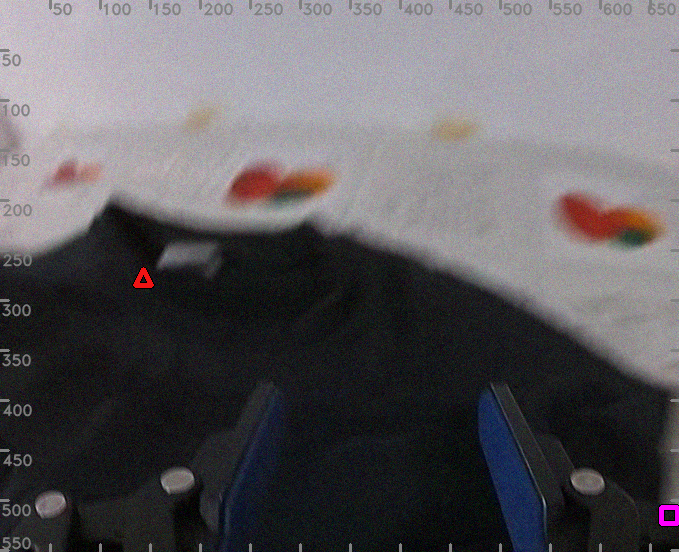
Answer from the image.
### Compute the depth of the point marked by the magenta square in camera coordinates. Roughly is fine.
59 mm

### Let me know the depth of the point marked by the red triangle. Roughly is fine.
268 mm

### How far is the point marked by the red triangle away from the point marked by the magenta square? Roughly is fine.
284 mm

